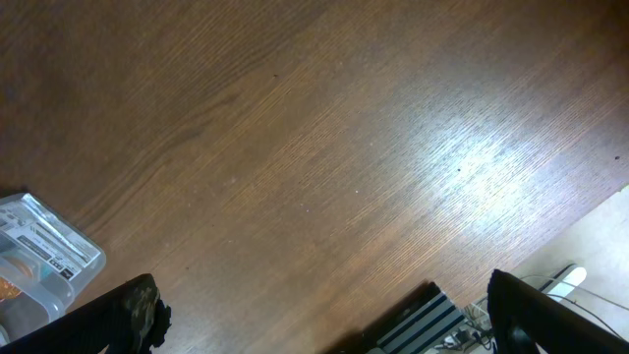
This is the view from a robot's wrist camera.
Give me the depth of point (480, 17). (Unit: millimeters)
319 millimeters.
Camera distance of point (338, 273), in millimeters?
384 millimeters.
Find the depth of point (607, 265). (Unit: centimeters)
141.2 centimeters.
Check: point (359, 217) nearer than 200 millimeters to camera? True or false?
False.
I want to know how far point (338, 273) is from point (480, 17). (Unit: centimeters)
31.7 centimeters.
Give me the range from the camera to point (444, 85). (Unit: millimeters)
335 millimeters.
